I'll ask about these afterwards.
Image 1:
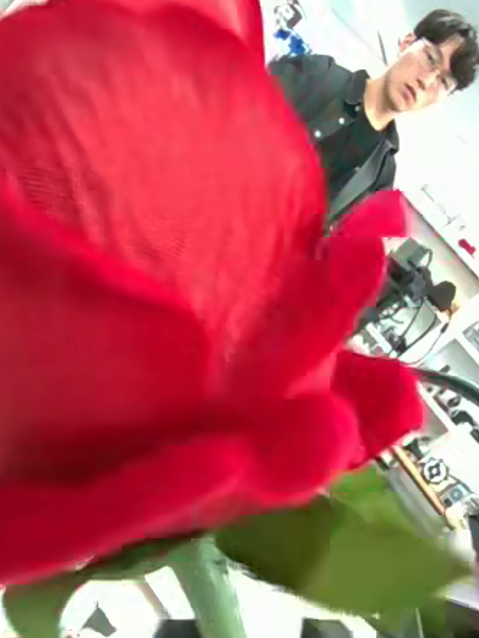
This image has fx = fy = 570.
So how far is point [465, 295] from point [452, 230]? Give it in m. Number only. 0.62
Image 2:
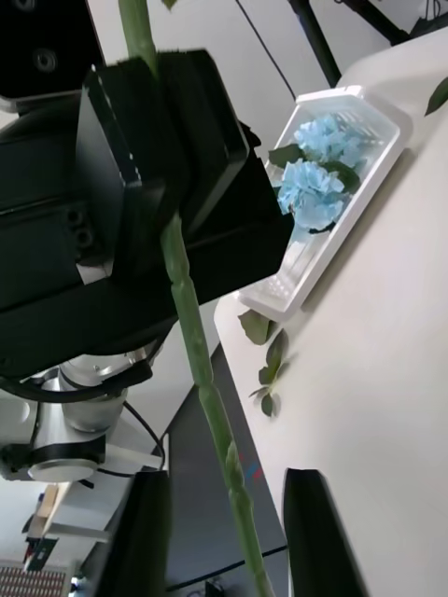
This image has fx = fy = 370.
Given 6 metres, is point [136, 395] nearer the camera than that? Yes
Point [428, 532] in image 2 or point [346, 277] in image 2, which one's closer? point [428, 532] in image 2
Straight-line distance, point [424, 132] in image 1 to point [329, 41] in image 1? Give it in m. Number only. 1.21
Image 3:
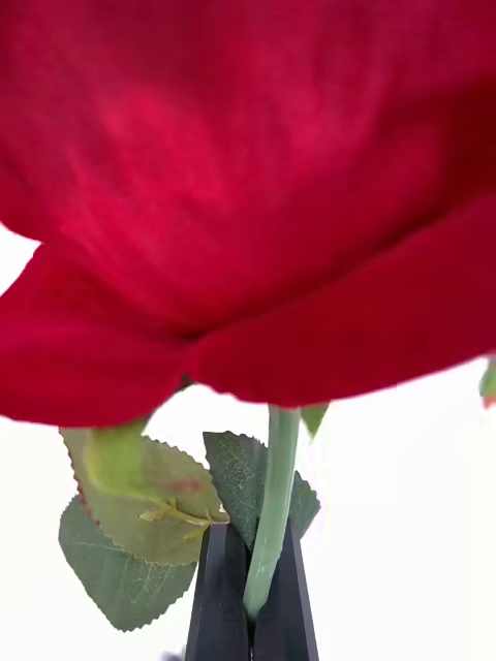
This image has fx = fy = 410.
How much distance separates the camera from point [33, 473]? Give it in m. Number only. 0.29
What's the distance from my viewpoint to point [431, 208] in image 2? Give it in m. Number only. 0.47
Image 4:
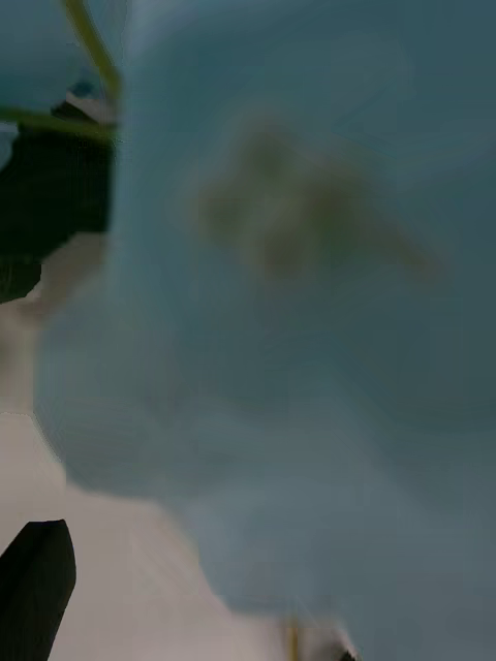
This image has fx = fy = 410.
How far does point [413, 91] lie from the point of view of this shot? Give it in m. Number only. 0.10
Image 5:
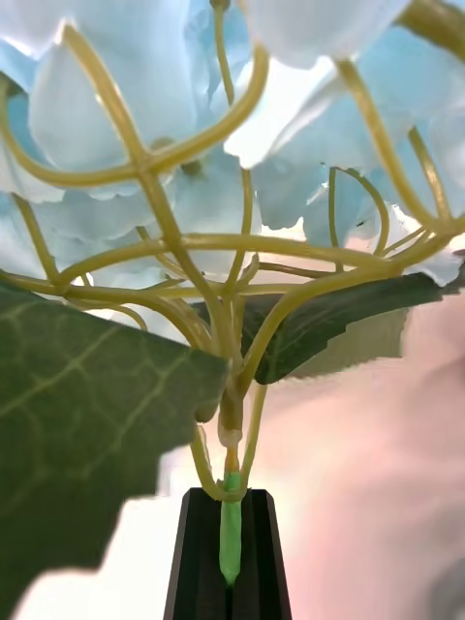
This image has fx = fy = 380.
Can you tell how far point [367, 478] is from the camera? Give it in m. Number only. 0.19
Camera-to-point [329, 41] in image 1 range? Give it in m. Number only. 5.17
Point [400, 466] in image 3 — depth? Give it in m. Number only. 0.30
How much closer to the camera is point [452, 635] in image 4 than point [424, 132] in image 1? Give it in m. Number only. 5.27
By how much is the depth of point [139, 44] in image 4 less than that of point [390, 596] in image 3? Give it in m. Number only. 0.22
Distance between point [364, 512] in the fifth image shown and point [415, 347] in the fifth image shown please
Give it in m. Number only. 0.09
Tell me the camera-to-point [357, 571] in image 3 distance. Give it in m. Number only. 0.31
